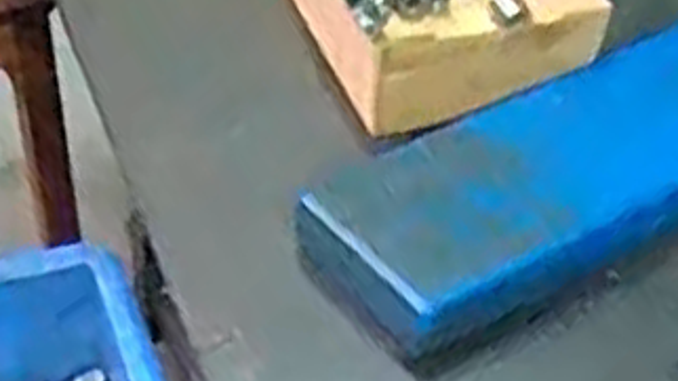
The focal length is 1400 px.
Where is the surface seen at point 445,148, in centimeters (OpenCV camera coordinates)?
(4.6, -1.8, 61.0)

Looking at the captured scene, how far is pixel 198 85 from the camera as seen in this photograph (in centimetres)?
69.4

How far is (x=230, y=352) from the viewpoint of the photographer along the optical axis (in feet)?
1.884

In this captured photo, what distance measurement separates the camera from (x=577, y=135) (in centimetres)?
62.6

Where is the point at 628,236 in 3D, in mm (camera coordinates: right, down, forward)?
(123, 20, 604)

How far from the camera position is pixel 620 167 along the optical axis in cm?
61.4

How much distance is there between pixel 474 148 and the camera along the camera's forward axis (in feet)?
2.006

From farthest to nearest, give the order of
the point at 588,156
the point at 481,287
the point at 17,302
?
the point at 17,302
the point at 588,156
the point at 481,287

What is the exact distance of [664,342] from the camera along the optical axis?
0.585 m

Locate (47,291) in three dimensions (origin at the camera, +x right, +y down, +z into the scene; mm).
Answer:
(-149, 52, 707)

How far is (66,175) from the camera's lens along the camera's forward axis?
114.8 centimetres

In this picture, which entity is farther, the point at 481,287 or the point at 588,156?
the point at 588,156

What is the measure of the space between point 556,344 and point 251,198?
16.9cm

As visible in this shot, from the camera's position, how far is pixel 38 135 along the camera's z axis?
1.118 metres

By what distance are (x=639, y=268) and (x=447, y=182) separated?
90mm

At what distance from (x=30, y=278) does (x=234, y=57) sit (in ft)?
0.500

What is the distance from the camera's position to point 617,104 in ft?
2.106

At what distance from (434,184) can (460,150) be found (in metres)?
0.022

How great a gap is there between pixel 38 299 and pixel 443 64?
0.789ft

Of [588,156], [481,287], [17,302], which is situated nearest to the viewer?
[481,287]

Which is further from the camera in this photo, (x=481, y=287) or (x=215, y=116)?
(x=215, y=116)

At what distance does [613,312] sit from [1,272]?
0.302 meters

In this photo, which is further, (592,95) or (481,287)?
(592,95)
